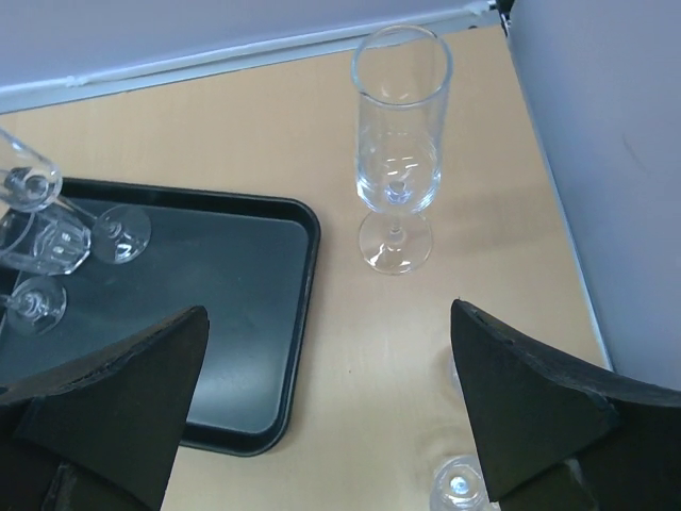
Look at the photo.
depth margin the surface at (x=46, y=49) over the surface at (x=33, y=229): 100 millimeters.
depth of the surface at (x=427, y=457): 359 millimeters.
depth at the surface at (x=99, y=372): 87 millimeters.
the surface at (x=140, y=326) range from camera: 420 millimeters.
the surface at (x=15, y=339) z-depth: 430 millimeters.
